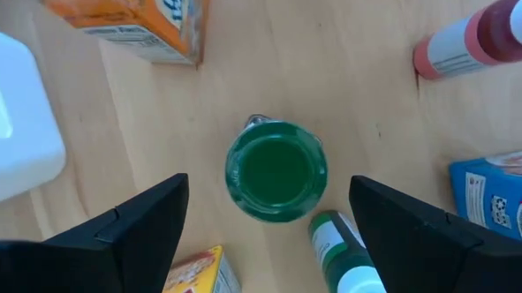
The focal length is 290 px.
The green-capped bottle at pixel column 340, row 253: how far in front of the fingers, along the direction the hand points?
(A) 3 cm
(B) 7 cm

A

If the jaws kept going straight ahead, would they pass within 4 cm of the green-capped bottle at pixel column 340, row 253?
(A) No
(B) Yes

A

Fingertips: closer than 3 cm to the green lid at pixel column 276, row 171?
(A) Yes
(B) No

A

